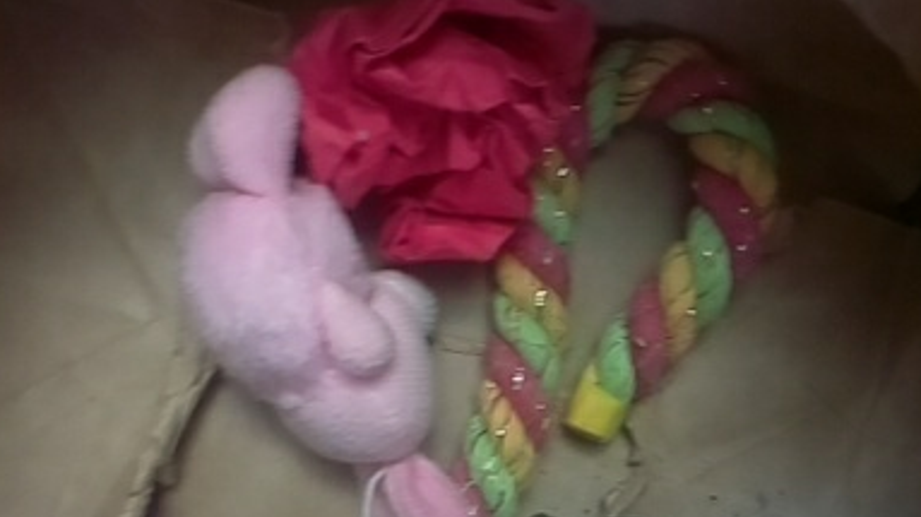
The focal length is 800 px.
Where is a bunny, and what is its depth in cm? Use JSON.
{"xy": [323, 335], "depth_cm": 14.5}
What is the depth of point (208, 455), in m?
0.187
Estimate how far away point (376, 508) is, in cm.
17.7
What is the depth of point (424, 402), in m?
0.159
